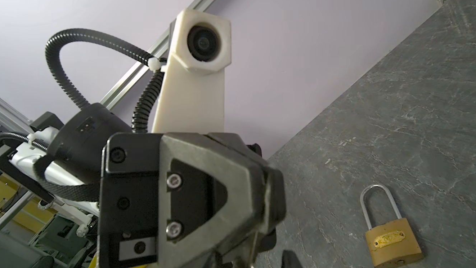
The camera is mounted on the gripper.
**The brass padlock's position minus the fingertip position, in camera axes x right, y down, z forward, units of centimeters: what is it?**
(17.5, 8.3, 20.1)

